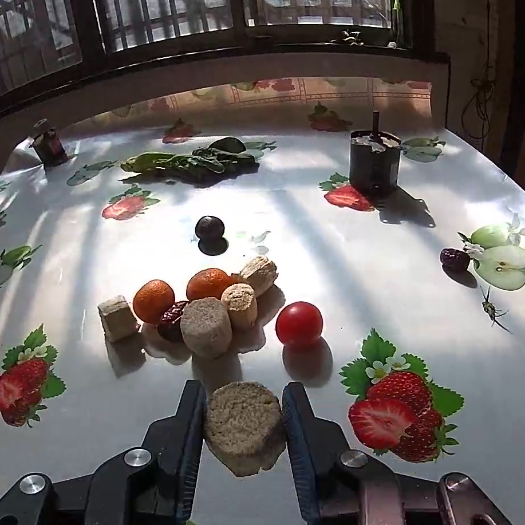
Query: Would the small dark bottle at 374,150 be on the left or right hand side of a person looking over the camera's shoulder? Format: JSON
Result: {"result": "right"}
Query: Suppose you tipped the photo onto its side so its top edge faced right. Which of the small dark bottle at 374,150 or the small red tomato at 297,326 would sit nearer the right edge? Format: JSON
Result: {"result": "the small dark bottle"}
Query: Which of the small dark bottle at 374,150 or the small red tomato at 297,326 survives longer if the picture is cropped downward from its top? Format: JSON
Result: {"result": "the small red tomato"}
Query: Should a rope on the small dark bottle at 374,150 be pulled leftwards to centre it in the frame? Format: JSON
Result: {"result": "yes"}
